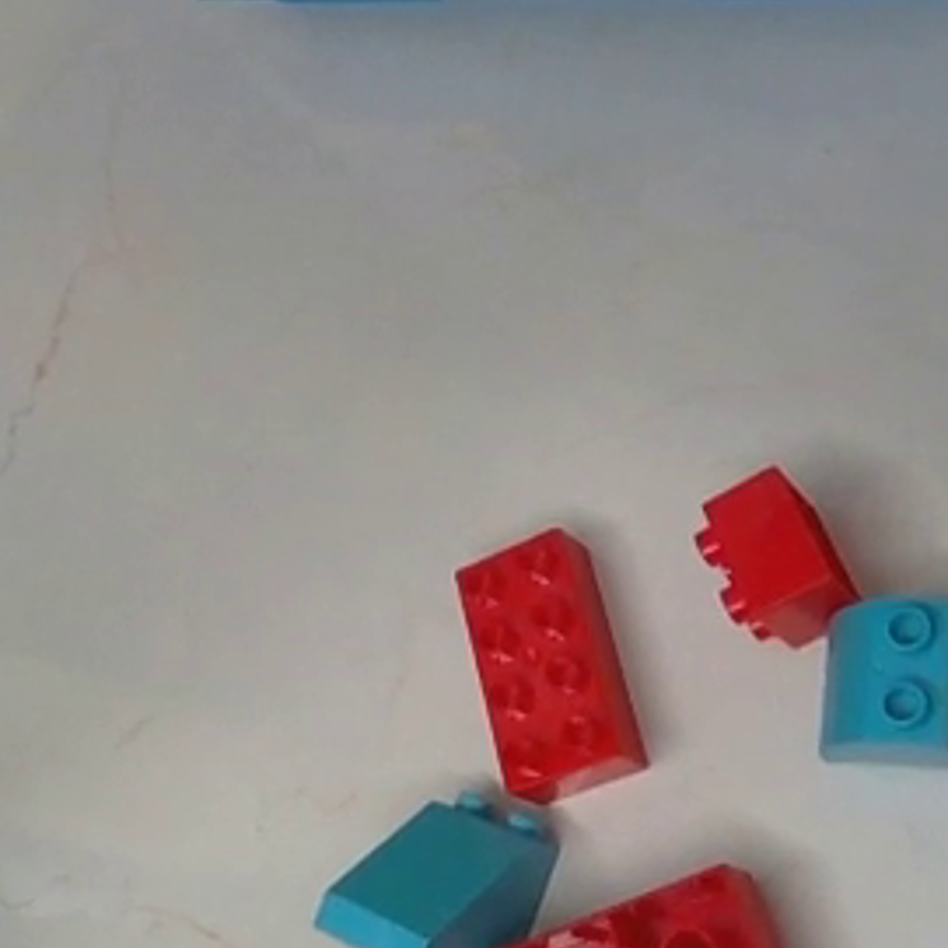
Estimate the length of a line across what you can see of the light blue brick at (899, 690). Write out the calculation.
Actual size: about 3.4 cm
Edges: (896, 760), (904, 600)
Size in pixels = sqrt((904 - 896)^2 + (760 - 600)^2) = 160 px
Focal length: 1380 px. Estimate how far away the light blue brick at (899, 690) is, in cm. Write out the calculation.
Distance from the camera = focal length * actual size / size in pixels = 1380 * 3.4 / 160 = 29.3 cm
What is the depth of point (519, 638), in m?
0.354
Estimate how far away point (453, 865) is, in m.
0.336
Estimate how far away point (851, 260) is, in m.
0.347
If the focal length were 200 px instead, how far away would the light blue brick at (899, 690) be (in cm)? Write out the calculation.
Distance from the camera = focal length * actual size / size in pixels = 200 * 3.4 / 160 = 4.2 cm
